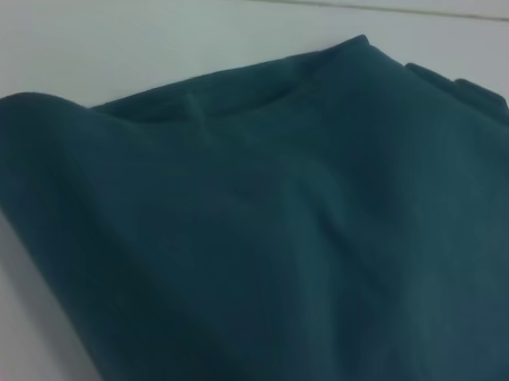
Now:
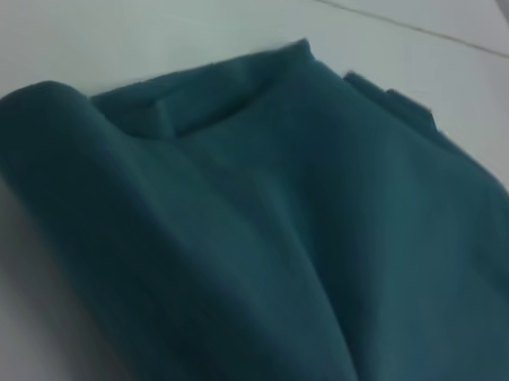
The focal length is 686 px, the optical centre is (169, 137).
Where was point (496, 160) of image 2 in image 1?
out of view
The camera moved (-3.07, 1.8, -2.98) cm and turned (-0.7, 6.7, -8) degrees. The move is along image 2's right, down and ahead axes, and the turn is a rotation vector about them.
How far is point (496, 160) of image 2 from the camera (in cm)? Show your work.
Match in image 1: out of view, so can't triangulate
Depth by eye ≈ 51.6 cm
